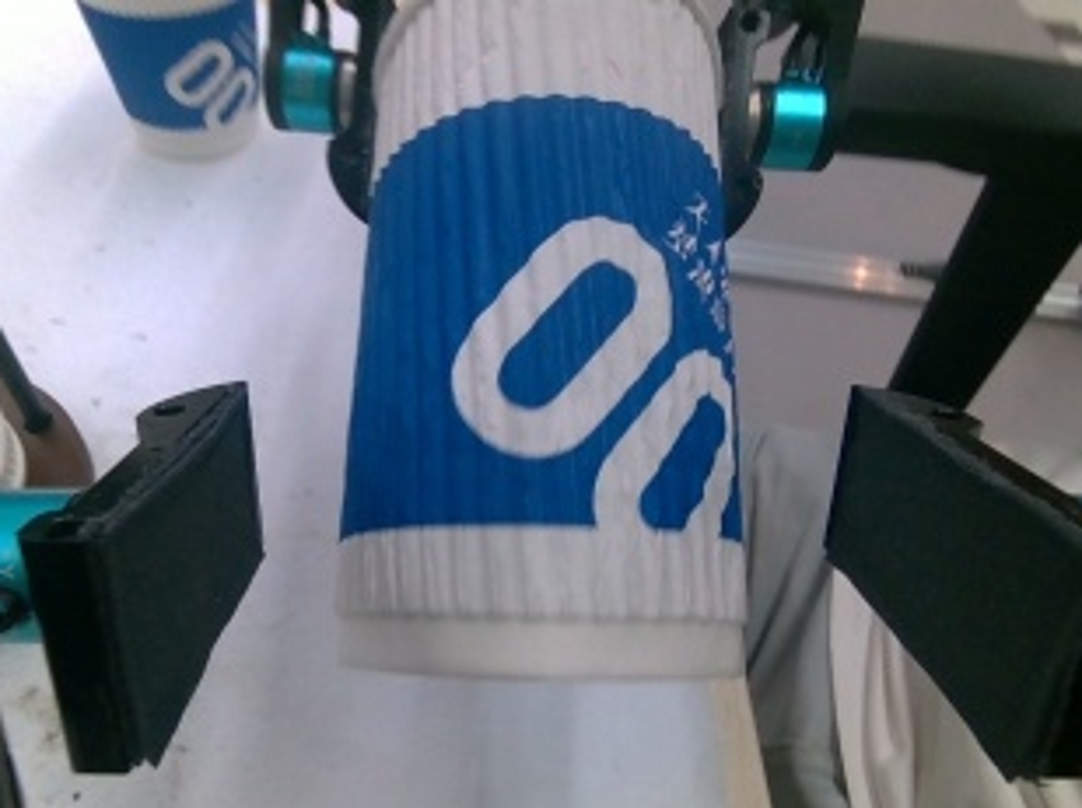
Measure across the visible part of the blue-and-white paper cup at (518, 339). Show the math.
Actual size ≈ 4.7 cm
Edges: (362, 339), (730, 339)
Apparent size = 730 − 362 = 368 px
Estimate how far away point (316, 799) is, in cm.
18.7
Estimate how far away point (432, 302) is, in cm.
9.2
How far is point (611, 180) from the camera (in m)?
0.09
